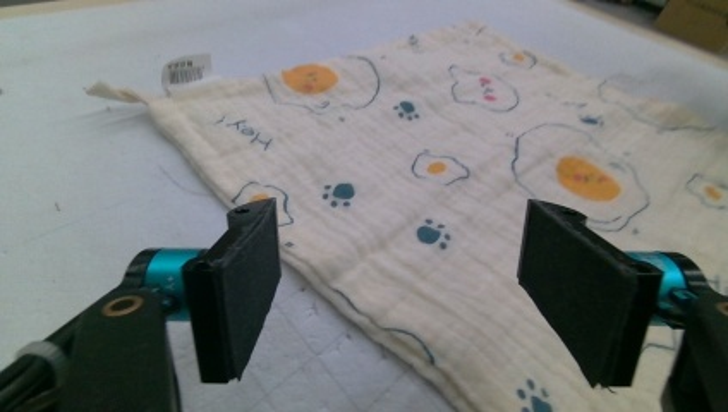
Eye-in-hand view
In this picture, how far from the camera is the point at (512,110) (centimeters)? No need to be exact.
It's about 26 cm away.
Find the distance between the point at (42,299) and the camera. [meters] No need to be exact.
About 0.13 m.
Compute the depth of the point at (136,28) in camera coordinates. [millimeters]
Looks like 267 mm.
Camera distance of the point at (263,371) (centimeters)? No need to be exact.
The point at (263,371) sits about 12 cm away.
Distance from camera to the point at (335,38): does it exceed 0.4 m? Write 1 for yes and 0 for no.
0
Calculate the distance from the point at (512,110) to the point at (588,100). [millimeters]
Roughly 75 mm in a straight line.
